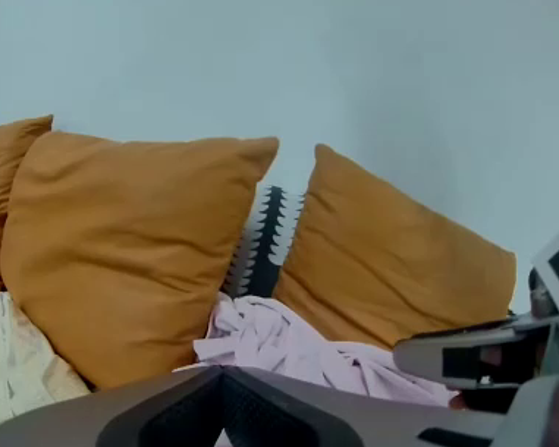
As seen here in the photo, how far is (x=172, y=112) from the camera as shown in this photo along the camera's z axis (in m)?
0.427

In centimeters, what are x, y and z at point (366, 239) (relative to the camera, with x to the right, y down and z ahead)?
(11.6, 1.9, 30.2)

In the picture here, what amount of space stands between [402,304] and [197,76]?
1.828ft

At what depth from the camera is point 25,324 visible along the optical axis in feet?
0.465

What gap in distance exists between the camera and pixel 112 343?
160mm

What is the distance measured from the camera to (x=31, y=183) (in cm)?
20.9

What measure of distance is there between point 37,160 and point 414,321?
65.0cm

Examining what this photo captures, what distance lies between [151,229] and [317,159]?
0.865ft

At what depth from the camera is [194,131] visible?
1.448 ft

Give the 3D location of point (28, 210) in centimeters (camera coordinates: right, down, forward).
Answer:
(-36.0, -3.9, 19.8)

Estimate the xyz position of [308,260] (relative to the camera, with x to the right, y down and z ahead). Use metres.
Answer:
(0.041, 0.049, 0.307)

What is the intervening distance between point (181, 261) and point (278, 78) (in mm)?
431

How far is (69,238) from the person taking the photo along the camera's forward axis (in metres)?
0.178

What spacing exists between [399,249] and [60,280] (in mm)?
441

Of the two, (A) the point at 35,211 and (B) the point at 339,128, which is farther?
(B) the point at 339,128

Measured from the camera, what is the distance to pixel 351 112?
0.469m

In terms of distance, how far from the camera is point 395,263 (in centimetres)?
30.0

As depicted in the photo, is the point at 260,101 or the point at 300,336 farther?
the point at 260,101

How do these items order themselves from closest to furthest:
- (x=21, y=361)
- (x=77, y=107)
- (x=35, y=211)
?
(x=21, y=361)
(x=35, y=211)
(x=77, y=107)

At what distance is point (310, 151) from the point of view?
47.7cm

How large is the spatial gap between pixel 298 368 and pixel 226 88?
0.504 meters

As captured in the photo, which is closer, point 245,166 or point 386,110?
point 245,166

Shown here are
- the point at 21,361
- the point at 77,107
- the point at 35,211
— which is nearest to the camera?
the point at 21,361
